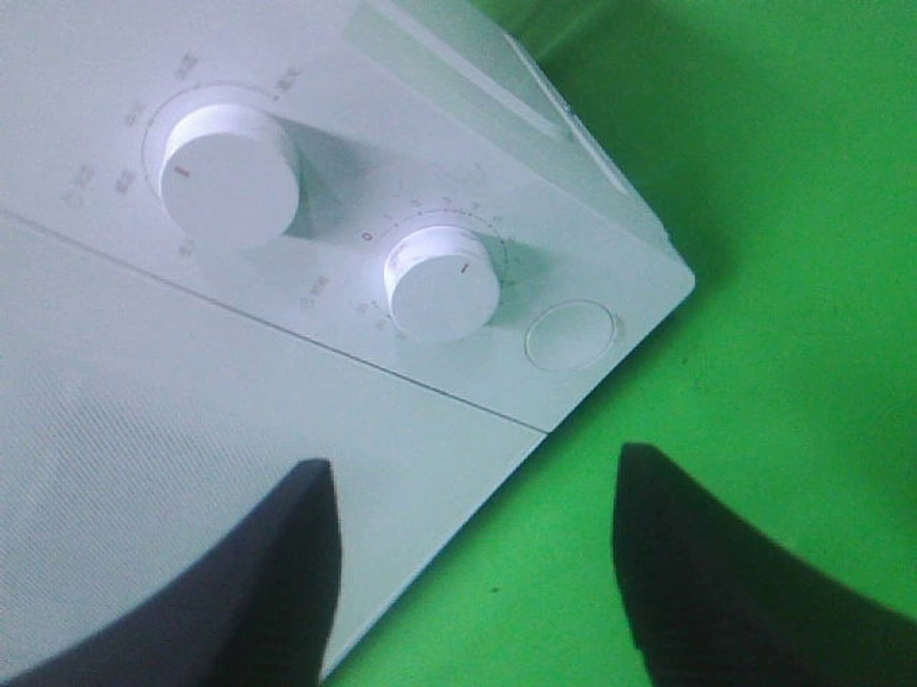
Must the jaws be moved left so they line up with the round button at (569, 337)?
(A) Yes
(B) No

B

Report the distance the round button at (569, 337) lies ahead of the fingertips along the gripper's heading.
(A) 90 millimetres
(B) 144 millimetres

B

